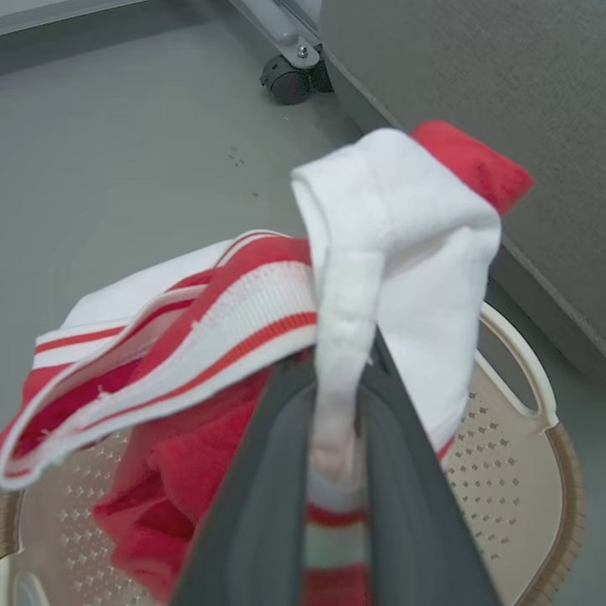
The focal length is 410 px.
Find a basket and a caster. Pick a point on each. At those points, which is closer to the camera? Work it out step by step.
Basket: pixel (511, 461), depth ≈ 30.3 cm
Caster: pixel (286, 81), depth ≈ 55.9 cm
Depths: 30.3 < 55.9
Closer: basket
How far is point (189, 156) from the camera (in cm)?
53.3
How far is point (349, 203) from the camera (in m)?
0.098
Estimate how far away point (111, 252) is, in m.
0.462
